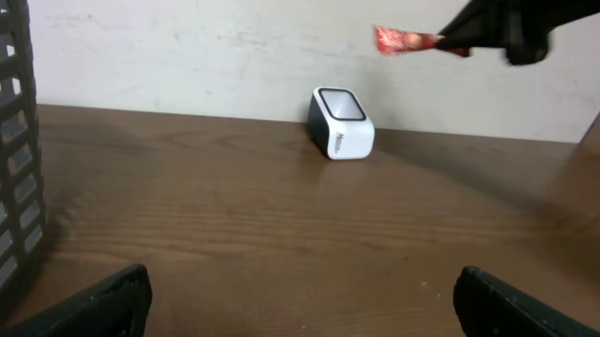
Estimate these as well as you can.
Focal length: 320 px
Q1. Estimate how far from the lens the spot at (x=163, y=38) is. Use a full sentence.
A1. The distance between the lens and the spot at (x=163, y=38) is 51.8 cm.

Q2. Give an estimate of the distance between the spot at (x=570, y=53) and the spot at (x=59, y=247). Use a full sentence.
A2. The spot at (x=59, y=247) lies at a distance from the spot at (x=570, y=53) of about 98.5 cm.

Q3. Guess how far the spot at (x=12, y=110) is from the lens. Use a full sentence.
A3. From where the picture was taken, the spot at (x=12, y=110) is about 18.6 cm away.

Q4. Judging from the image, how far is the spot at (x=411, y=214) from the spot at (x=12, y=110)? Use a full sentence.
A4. Measured point to point, the spot at (x=411, y=214) and the spot at (x=12, y=110) are 42.5 cm apart.

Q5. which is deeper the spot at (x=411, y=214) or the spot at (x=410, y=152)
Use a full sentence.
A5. Comparing how far the spot at (x=411, y=214) and the spot at (x=410, y=152) are from the camera, the farther is the spot at (x=410, y=152).

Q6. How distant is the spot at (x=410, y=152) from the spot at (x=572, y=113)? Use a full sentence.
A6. The actual distance between the spot at (x=572, y=113) and the spot at (x=410, y=152) is close to 52.6 cm.

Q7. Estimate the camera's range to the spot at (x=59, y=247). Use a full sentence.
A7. Seen from the camera, the spot at (x=59, y=247) lies at a depth of 29.2 cm.

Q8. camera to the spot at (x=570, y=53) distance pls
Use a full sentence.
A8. The spot at (x=570, y=53) is at a depth of 70.6 cm.

